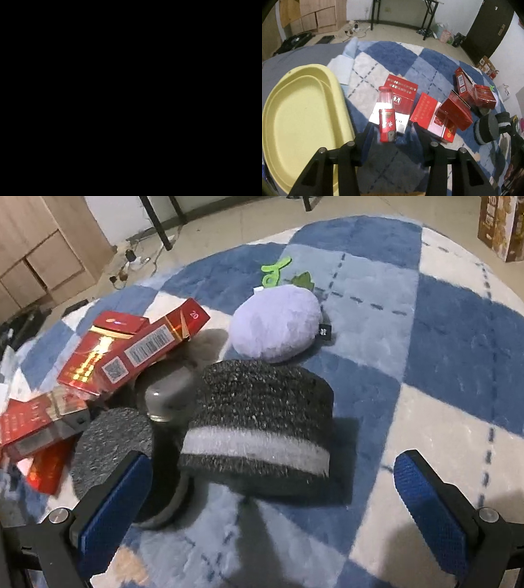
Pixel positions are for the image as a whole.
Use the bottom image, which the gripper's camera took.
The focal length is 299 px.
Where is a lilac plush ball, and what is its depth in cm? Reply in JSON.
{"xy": [276, 323], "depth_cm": 19.0}
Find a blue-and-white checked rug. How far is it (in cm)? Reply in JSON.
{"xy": [461, 375], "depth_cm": 15.8}
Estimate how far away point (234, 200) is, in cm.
169.4
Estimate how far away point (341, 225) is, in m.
0.28
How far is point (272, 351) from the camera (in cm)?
19.1
